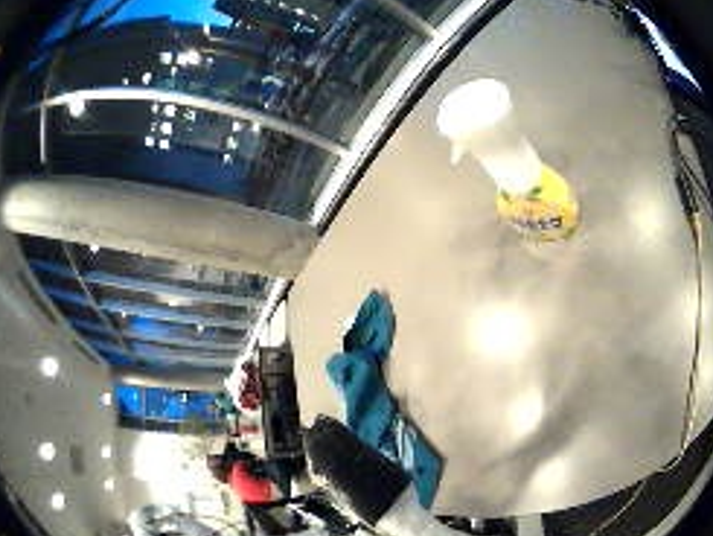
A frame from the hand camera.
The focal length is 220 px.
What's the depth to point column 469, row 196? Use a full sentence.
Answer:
The z-distance from the camera to point column 469, row 196 is 0.390 metres.
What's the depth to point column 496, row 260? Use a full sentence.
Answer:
The z-distance from the camera to point column 496, row 260 is 0.325 metres.
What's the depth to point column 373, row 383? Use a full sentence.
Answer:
The z-distance from the camera to point column 373, row 383 is 0.441 metres.
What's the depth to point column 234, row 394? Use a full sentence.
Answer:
The z-distance from the camera to point column 234, row 394 is 1.536 metres.
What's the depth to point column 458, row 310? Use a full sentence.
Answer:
The z-distance from the camera to point column 458, row 310 is 0.363 metres.
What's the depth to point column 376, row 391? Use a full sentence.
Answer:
The z-distance from the camera to point column 376, row 391 is 0.441 metres.
